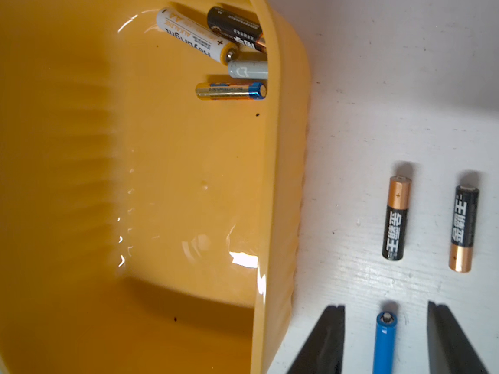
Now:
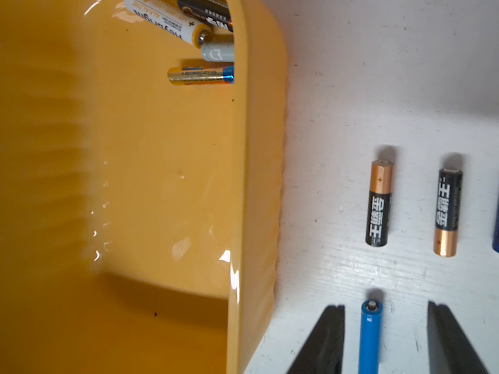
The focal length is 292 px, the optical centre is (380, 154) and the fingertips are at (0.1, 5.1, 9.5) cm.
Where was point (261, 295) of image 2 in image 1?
[281, 305]
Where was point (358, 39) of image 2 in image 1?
[379, 58]
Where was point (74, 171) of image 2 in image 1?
[103, 179]
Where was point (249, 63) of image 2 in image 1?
[281, 85]
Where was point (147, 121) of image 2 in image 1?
[173, 133]
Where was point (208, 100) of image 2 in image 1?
[233, 114]
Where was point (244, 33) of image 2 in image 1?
[278, 59]
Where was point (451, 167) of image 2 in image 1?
[468, 184]
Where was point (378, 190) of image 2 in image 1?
[395, 205]
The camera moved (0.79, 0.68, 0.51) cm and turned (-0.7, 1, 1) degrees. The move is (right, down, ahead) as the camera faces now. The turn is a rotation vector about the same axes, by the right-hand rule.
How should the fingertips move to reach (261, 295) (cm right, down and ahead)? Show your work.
In image 1: (281, 305)
Lens distortion: small
Corrected for the turn = (281, 305) rotated by (0.7, -1, -1) degrees = (279, 303)
Shift in x = 279 − 261 = 18 px
Pixels from centre = 279 − 380 = -101 px
Depth = (focal length × move right − pixels from centre × move ahead) ÷ shift = (292 × 0.79 − (-101) × 0.51) ÷ 18 = (230.68 − (-51.51)) ÷ 18 = 282.19 ÷ 18 = 15.7 cm
Right of the camera ≈ -6.4 cm
Down from the camera ≈ 7.1 cm
Offset = (right, down, depth) − fingertips = (-6.4, 7.1, 15.7) − (0.1, 5.1, 9.5) = (-6.5, 2.0, 6.2) cm
Between the fingers? no
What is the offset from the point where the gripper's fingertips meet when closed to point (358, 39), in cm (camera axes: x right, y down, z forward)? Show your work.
In image 1: (379, 58)
Lens distortion: small, but non-square pixels can throw off triangulation
Depth ≈ 17.1 cm
Right of the camera ≈ -1.3 cm
Down from the camera ≈ -6.3 cm
Offset = (right, down, depth) − fingertips = (-1.3, -6.3, 17.1) − (0.1, 5.1, 9.5) = (-1.4, -11.4, 7.6) cm
Between the fingers? no
